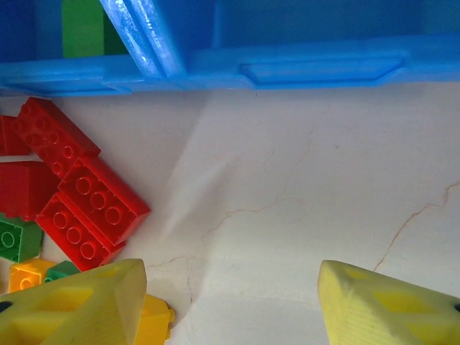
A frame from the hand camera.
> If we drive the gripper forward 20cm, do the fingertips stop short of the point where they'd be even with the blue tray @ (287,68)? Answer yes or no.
no
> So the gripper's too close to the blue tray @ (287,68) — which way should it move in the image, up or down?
down
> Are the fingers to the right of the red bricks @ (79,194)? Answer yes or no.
yes
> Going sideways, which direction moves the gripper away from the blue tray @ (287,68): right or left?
left
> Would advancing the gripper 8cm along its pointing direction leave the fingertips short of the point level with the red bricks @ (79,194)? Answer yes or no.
yes
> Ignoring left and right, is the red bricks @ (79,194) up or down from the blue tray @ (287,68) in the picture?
down
